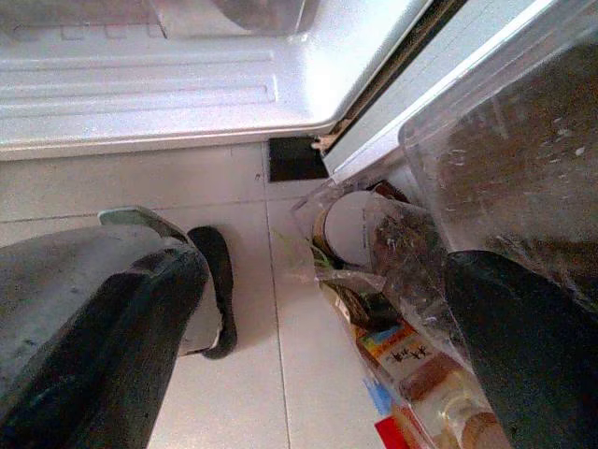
Q1. How far off is the tiled floor at x=261, y=374 from the spot at x=272, y=423 (inches)? No need to be exact. Number only.
A1. 3

Q2. What's the z-distance of the spot at x=195, y=61 from the camera (inches)? No need to be exact. Number only.
A2. 20

Q3. Along the viewing direction, how far away is the tiled floor at x=261, y=374 (inches)? No need to be exact. Number only.
A3. 24

Q4. closer to camera: the spot at x=277, y=102 or the spot at x=377, y=122?
A4. spot at x=377, y=122

